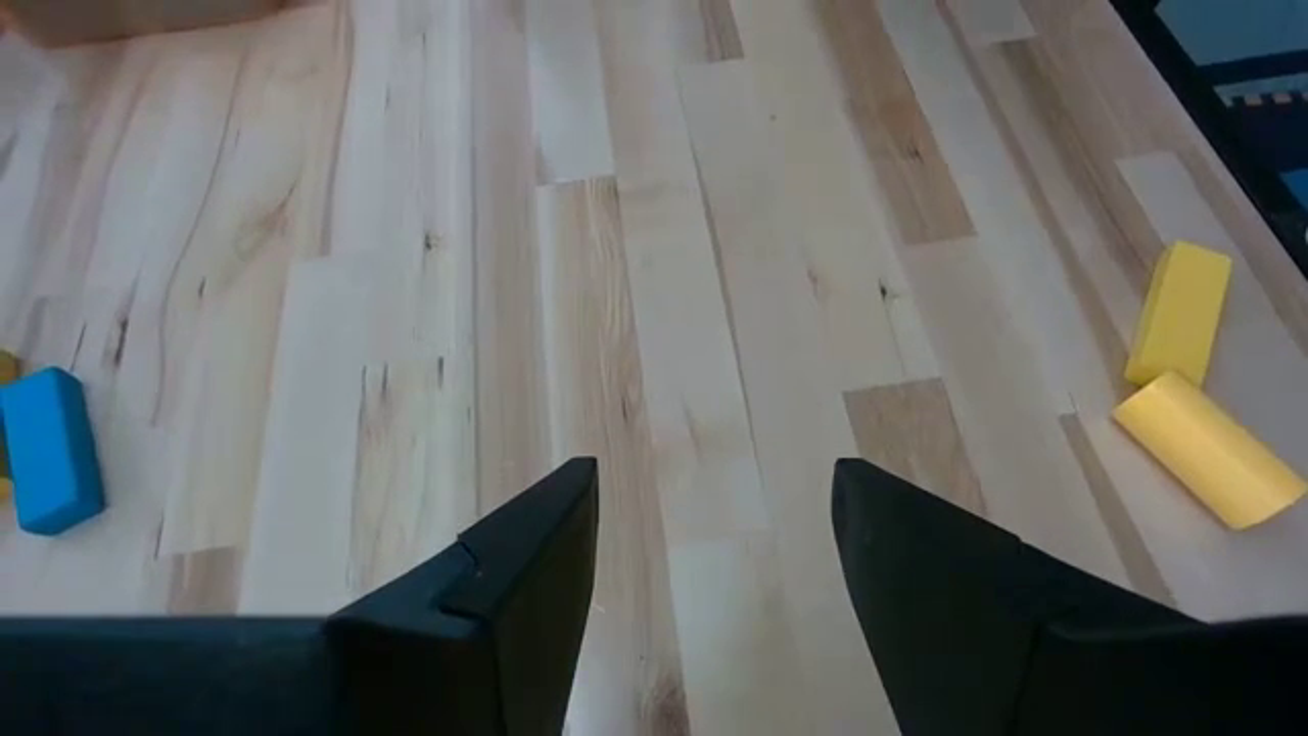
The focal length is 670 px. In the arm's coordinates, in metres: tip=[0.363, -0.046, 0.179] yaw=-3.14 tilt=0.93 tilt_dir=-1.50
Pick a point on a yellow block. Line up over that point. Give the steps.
Yellow block: pixel (1206, 448)
Spot straight below the gripper: (729, 664)
Gap right in the image ~ 0.185 m
Gap up in the image ~ 0.068 m
Image right, in the arm's axes = (cos(yaw), sin(yaw)) = (cos(-3.14), sin(-3.14)) = (-1.000, -0.002)
Image up, in the arm's axes = (-sin(yaw), cos(yaw)) = (0.002, -1.000)
Move = gap right * image right + gap up * image up = 0.185 * (-1.000, -0.002) + 0.068 * (0.002, -1.000) = (-0.185, -0.068) m
Goal = tip + move = (0.363, -0.046) + (-0.185, -0.068) = (0.178, -0.114) m
Distance to move = sqrt((-0.185)**2 + (-0.068)**2) = 0.197 m
Lined up before the move (within 0.02 m)? 0.197 >= 0.02, so no
